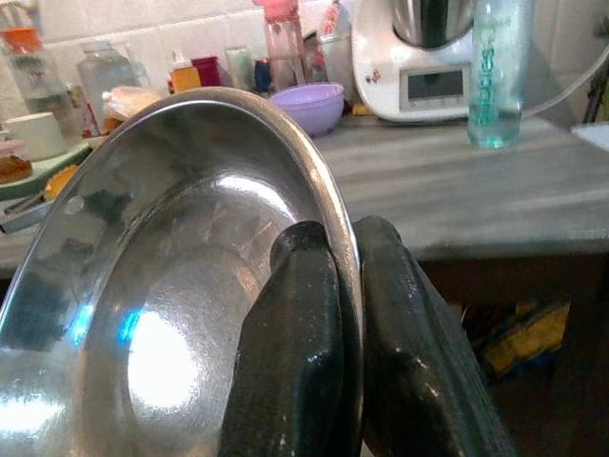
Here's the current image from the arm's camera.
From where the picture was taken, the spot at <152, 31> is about 0.956 m away.
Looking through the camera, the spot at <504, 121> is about 0.511 m away.
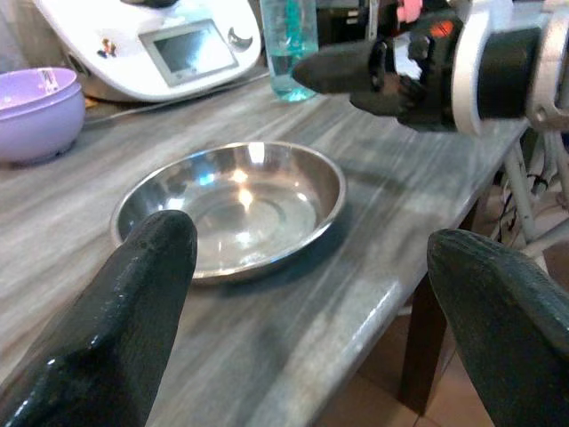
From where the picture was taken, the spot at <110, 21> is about 0.467 m away.
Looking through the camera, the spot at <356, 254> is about 0.222 m away.
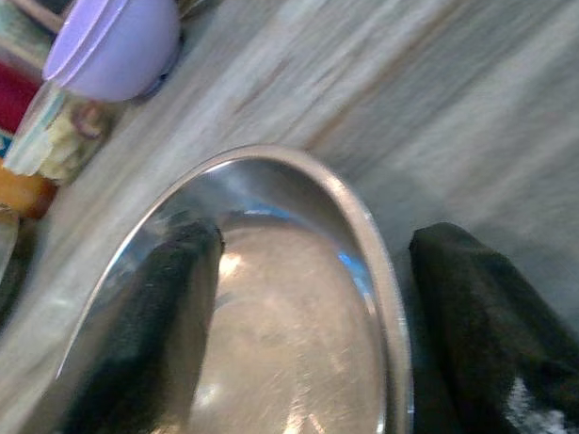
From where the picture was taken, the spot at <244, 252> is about 0.165 m away.
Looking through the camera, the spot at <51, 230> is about 0.417 m away.
